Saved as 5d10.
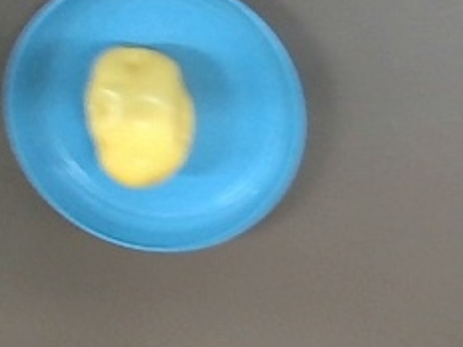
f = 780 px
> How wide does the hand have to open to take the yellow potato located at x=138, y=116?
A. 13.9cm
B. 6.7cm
B.
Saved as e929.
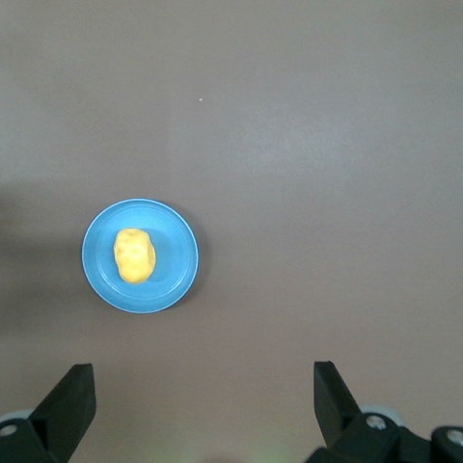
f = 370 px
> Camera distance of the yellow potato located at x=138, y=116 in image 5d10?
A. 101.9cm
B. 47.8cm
B.
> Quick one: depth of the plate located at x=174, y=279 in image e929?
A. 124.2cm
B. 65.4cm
B.
